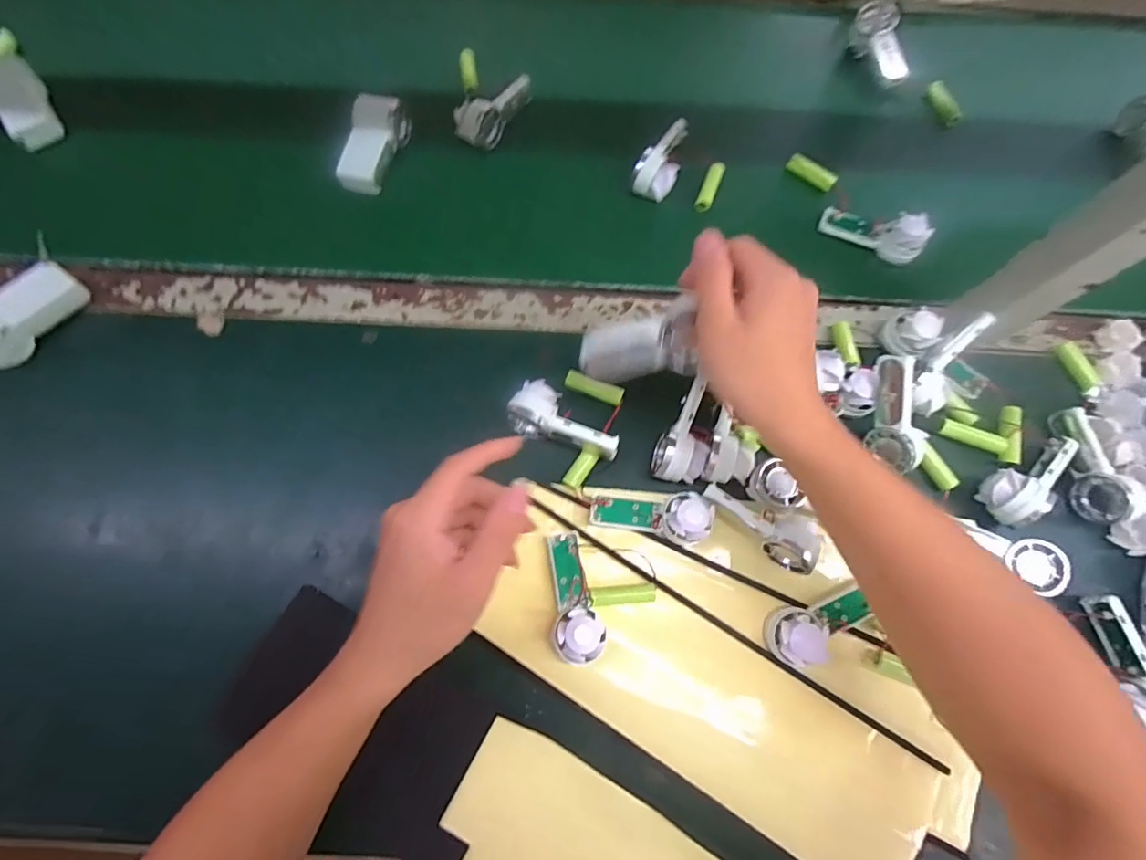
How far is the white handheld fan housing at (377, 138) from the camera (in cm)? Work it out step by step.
Edges: (388, 96), (362, 193)
Actual span ≈ 10.1 cm
Span in pixels = √((388 − 362)² + (193 − 96)²) = 100 px
Focal length ≈ 510 px
Depth = focal length × actual span / span in pixels = 510 × 10.1 / 100 = 51.5 cm
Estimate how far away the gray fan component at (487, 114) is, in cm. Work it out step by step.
Edges: (525, 74), (475, 147)
Actual span ≈ 9.2 cm
Span in pixels = √((525 − 475)² + (147 − 74)²) = 88 px
Depth = focal length × actual span / span in pixels = 510 × 9.2 / 88 = 53.3 cm
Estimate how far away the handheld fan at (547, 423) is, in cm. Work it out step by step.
Edges: (519, 390), (610, 461)
Actual span ≈ 9.4 cm
Span in pixels = √((610 − 519)² + (461 − 390)²) = 115 px
Depth = focal length × actual span / span in pixels = 510 × 9.4 / 115 = 41.7 cm
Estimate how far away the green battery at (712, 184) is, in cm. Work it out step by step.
Edges: (719, 161), (699, 212)
Actual span ≈ 5.4 cm
Span in pixels = √((719 − 699)² + (212 − 161)²) = 55 px
Depth = focal length × actual span / span in pixels = 510 × 5.4 / 55 = 50.1 cm
